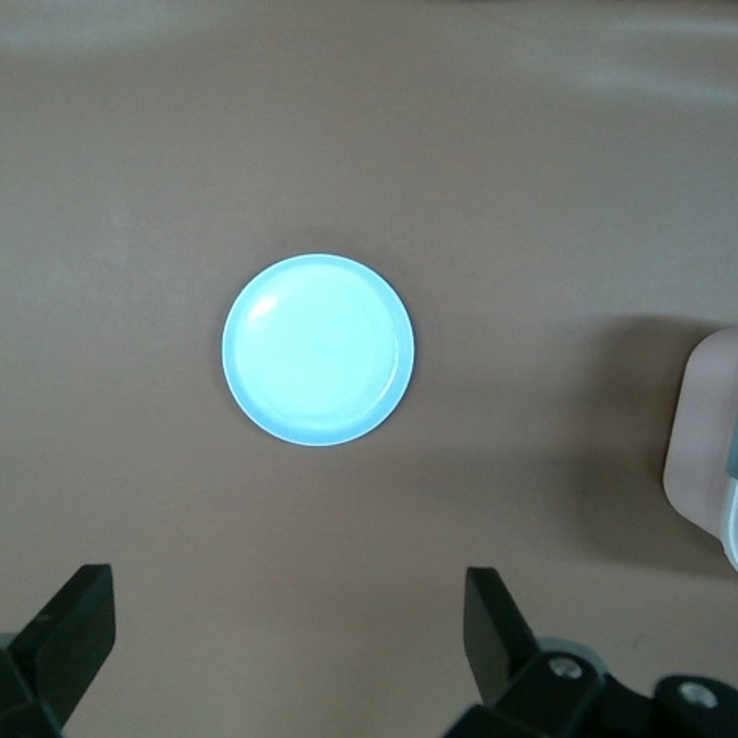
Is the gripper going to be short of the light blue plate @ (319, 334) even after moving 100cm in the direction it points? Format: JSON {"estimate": false}
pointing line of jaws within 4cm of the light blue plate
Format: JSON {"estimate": false}
